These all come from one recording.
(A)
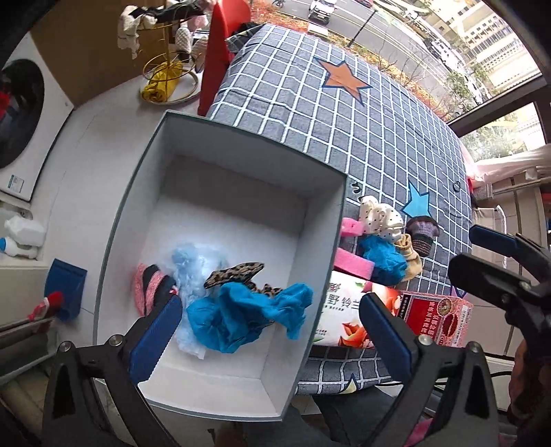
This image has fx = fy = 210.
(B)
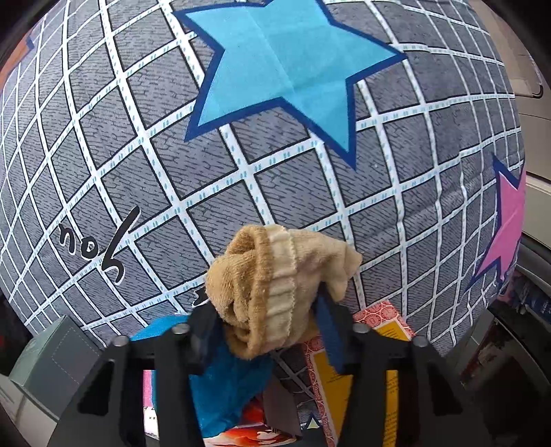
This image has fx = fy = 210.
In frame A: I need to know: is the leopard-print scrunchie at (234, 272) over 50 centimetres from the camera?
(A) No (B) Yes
A
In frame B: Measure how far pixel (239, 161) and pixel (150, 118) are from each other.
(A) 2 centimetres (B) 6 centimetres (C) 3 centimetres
B
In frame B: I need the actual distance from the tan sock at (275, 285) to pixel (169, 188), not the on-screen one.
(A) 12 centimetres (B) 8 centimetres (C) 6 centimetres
B
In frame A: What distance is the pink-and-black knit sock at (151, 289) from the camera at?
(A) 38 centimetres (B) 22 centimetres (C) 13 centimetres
B
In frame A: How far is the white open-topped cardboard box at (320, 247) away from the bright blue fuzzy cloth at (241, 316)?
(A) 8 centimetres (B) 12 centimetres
B
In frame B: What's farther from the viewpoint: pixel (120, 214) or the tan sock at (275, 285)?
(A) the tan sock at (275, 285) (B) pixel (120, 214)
B
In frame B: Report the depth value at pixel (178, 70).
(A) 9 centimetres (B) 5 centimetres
A
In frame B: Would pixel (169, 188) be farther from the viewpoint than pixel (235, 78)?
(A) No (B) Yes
B
